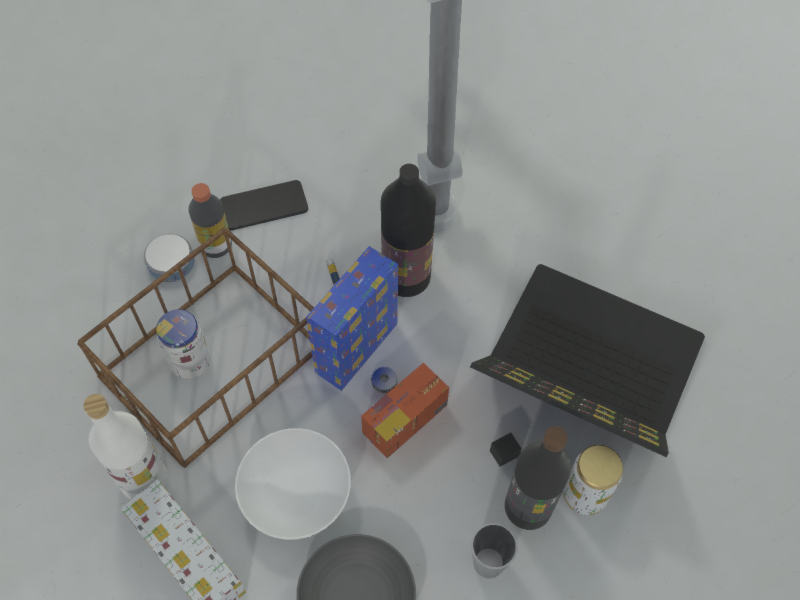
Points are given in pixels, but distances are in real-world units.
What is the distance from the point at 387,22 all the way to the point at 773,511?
1212 mm

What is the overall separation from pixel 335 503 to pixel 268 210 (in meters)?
0.578

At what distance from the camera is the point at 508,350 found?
169.5 cm

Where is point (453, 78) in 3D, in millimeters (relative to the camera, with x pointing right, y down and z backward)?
(81, -336, -1509)

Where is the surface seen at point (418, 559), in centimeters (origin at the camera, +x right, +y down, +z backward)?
(2.9, 40.0, -153.3)

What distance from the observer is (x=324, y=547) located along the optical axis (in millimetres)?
1504

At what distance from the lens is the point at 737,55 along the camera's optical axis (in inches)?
80.36

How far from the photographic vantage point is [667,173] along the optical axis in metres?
1.894

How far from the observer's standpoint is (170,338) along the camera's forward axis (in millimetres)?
1573

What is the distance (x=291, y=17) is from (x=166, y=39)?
0.859 ft

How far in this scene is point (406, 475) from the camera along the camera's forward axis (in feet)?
5.243

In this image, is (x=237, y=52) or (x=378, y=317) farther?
(x=237, y=52)

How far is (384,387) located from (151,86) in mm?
810

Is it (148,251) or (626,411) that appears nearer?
(626,411)

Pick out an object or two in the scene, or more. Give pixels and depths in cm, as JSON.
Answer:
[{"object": "can", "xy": [167, 256], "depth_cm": 175.3}, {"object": "laptop", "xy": [595, 357], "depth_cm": 168.9}]

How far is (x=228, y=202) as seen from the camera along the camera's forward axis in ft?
6.046

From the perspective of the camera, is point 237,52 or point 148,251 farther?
point 237,52

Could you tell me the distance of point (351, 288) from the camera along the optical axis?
1532mm
